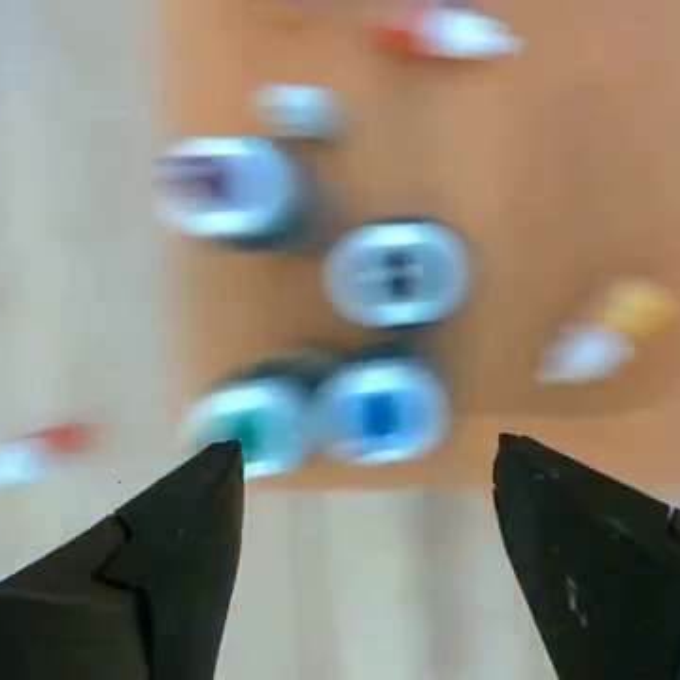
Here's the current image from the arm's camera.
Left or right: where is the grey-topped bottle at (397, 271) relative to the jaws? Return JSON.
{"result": "right"}
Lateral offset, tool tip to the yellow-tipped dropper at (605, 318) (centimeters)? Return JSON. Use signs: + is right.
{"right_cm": 10.5}
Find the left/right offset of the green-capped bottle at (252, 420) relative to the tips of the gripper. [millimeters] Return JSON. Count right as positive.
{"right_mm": -26}
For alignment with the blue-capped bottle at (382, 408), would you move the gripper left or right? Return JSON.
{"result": "right"}
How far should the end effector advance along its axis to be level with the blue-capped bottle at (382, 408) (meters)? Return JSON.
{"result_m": 0.061}
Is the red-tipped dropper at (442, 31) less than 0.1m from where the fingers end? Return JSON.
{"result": false}
